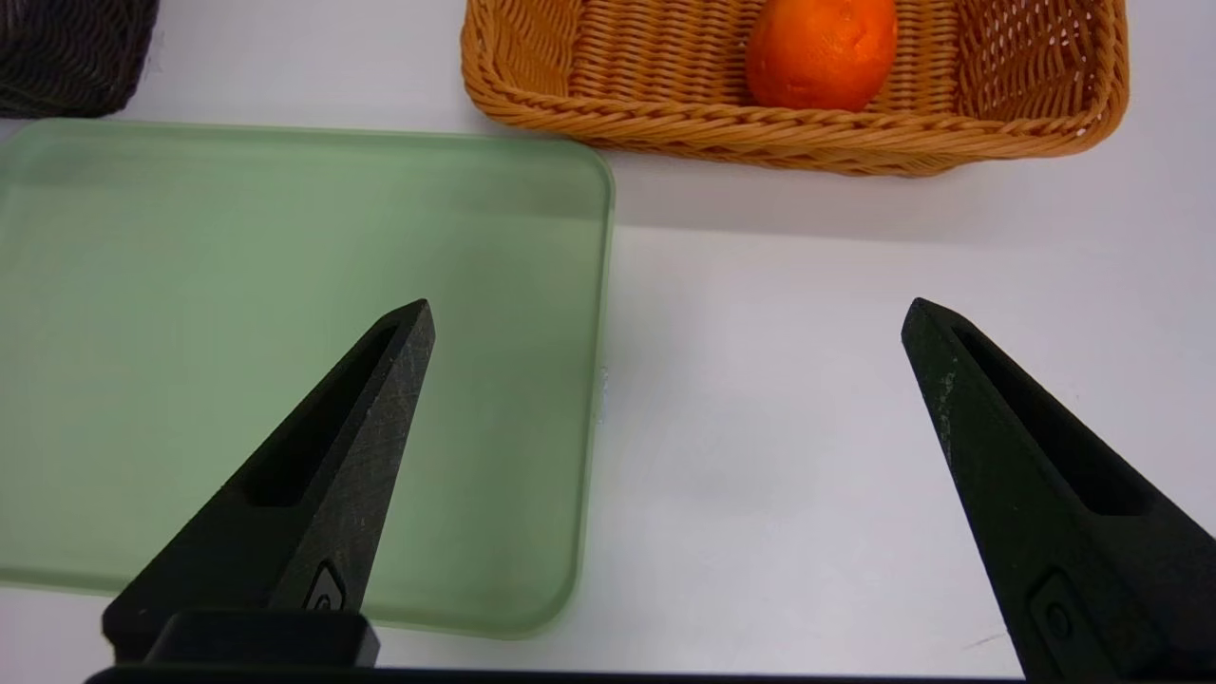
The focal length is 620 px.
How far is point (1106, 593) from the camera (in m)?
0.065
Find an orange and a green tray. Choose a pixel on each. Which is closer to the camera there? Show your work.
Orange: at (821, 46), depth ~ 28.2 cm
Green tray: at (213, 248), depth ~ 36.2 cm
Comparison: 28.2 < 36.2
Closer: orange
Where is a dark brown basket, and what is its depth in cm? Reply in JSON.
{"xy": [73, 41], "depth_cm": 33.7}
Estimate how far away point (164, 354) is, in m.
0.348
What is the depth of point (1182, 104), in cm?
35.2
